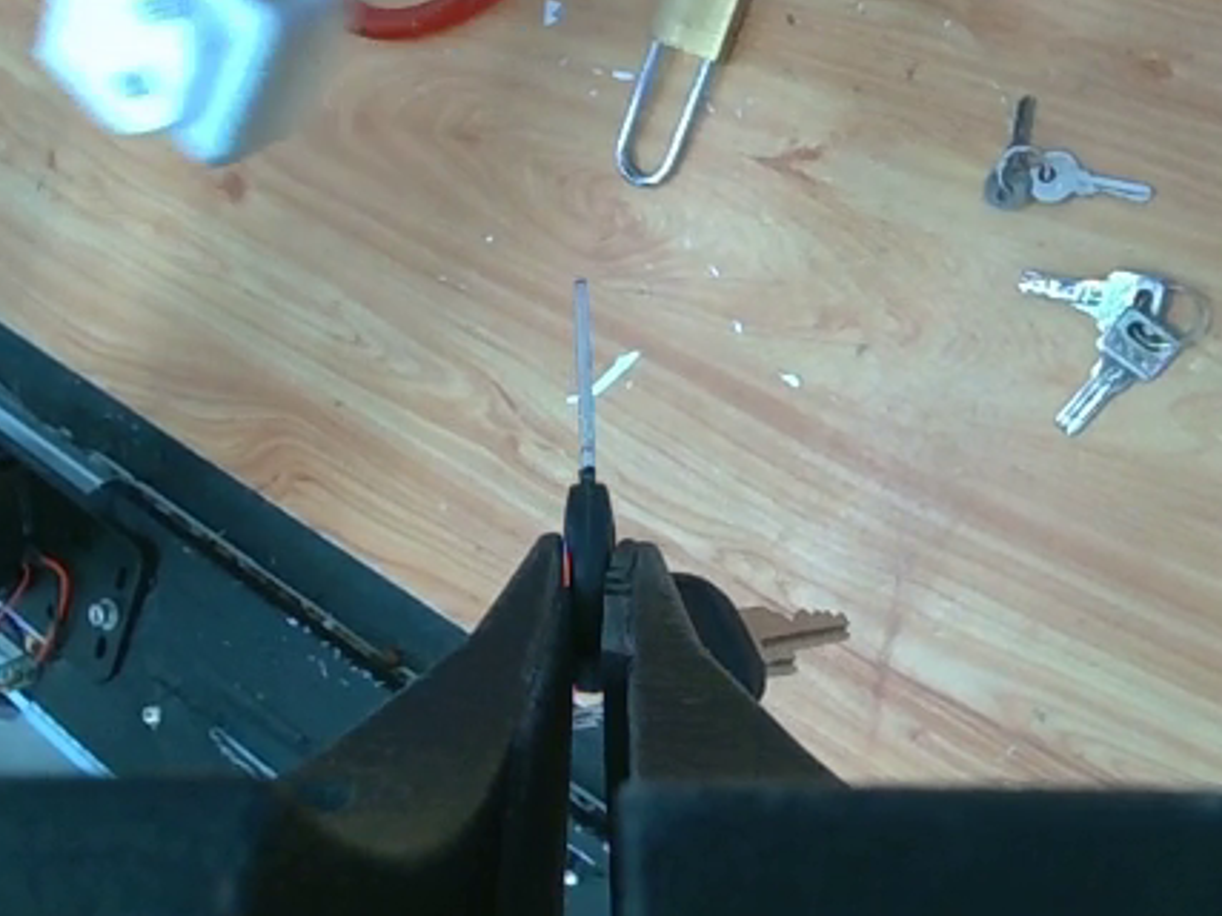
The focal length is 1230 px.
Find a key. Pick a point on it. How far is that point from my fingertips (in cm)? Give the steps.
Where the fingertips would meet: at (604, 570), depth ≈ 14.9 cm
Key: at (1140, 344), depth ≈ 34.2 cm
Forward = object depth - fingertip depth = 34.2 - 14.9 = 19.3 cm
Right of the fingertips ≈ 14.2 cm
Down from the fingertips ≈ -3.7 cm
Straight-line distance = √(forward² + right² + down²) = √(19.3² + 14.2² + (-3.7)²) = 24.2 cm
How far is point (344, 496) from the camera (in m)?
0.50
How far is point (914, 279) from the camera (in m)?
0.38
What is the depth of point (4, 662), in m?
0.60
